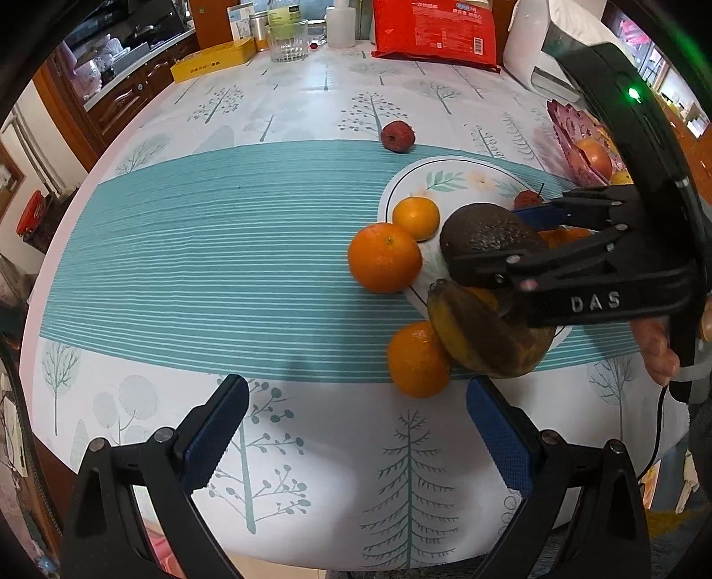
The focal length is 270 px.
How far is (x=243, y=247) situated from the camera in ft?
0.629

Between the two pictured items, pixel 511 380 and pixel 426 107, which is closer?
pixel 511 380

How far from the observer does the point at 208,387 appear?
15.3 cm

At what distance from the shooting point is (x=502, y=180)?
0.232 meters

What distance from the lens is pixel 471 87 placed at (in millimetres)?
330

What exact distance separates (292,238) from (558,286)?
0.172 m

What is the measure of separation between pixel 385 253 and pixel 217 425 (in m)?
0.121

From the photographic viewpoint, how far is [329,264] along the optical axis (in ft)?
0.615

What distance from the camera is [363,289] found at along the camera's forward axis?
18.1cm

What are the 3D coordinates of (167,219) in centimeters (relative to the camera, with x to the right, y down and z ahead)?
(-17.4, -7.6, 20.3)

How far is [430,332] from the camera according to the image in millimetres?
132

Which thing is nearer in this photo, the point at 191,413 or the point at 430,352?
the point at 191,413

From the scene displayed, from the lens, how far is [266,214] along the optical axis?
0.203 metres

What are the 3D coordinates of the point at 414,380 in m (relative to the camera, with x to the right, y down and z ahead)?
(0.030, 0.039, 0.129)

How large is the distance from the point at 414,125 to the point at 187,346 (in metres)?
0.310

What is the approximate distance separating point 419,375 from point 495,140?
0.996 feet

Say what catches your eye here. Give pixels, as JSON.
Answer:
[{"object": "pink glass dish", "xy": [574, 133]}, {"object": "yellow box", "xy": [214, 64]}, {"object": "red packet", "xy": [434, 29]}, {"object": "glass jar", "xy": [287, 40]}, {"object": "white appliance", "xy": [538, 53]}]

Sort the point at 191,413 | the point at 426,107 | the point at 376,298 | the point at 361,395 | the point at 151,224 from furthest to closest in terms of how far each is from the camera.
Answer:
the point at 426,107 → the point at 151,224 → the point at 376,298 → the point at 361,395 → the point at 191,413
